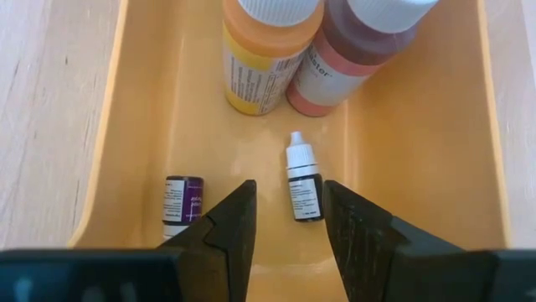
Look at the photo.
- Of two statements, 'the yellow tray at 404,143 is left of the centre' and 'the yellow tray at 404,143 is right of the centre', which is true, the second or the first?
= the second
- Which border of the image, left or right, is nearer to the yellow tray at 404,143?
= right
